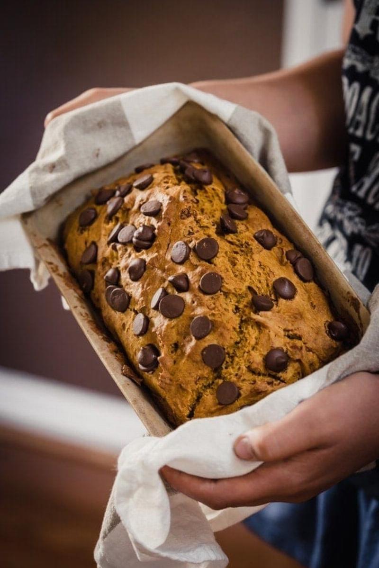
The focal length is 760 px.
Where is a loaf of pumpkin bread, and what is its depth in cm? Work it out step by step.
Position in the image: (200, 288)
Edge pixels: (100, 188), (293, 382)
Size in the image = sqrt((293 - 100)**2 + (382 - 188)**2) = 274 px
Actual size ~ 18.0 cm
Depth = focal length * actual size / size in the image = 760 * 18.0 / 274 = 49.9 cm
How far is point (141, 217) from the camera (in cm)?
52.4
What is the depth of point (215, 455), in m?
0.45
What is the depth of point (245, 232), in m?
0.51
